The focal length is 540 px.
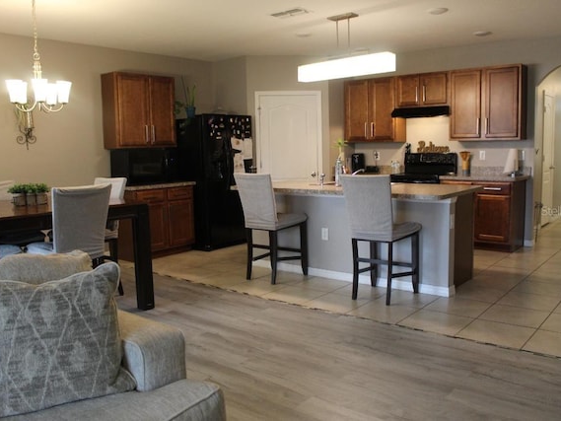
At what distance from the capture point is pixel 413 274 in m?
4.50

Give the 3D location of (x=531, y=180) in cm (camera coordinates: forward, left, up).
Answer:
(666, -309, 36)

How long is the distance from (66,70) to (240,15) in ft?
7.48

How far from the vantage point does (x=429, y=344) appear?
3.50m

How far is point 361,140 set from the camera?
7644 millimetres

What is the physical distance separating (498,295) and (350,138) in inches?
146

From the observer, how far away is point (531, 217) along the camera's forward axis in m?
6.68

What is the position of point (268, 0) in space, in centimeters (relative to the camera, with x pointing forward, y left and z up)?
(448, 10, 173)

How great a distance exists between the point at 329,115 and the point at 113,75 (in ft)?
9.52

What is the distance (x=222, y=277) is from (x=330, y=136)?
9.95 feet

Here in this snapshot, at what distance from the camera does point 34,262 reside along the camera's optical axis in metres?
2.09

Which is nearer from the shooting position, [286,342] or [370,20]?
[286,342]

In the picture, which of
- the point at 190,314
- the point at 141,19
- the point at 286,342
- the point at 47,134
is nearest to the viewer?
the point at 286,342

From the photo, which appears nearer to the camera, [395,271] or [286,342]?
[286,342]

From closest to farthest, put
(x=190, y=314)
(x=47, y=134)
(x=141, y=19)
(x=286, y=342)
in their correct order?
1. (x=286, y=342)
2. (x=190, y=314)
3. (x=141, y=19)
4. (x=47, y=134)

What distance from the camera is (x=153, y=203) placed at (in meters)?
6.36

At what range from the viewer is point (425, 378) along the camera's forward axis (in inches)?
119

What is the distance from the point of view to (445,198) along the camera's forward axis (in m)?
4.34

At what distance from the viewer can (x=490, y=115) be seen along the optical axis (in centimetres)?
654

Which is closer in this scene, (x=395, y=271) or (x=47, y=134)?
(x=395, y=271)

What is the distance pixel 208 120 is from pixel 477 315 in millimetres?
3934

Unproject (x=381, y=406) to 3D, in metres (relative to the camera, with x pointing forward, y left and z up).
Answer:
(2.70, -0.50, -0.98)

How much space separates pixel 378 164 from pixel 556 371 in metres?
5.10
